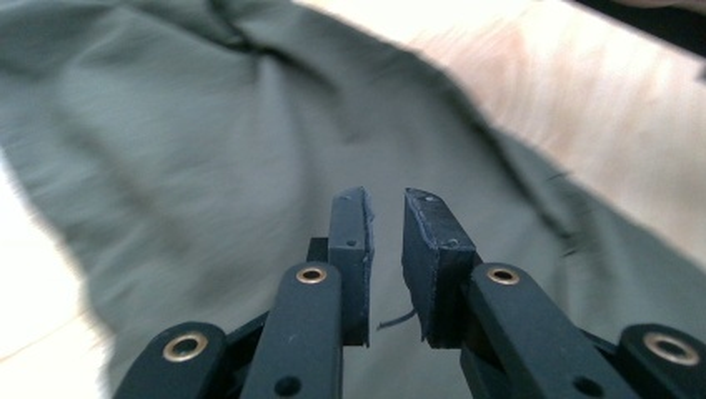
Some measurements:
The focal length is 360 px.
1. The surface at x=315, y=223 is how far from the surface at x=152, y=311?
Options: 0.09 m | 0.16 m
0.09 m
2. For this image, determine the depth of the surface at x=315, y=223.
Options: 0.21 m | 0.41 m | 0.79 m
0.21 m
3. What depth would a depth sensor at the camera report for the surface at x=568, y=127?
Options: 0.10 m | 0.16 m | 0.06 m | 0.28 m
0.28 m
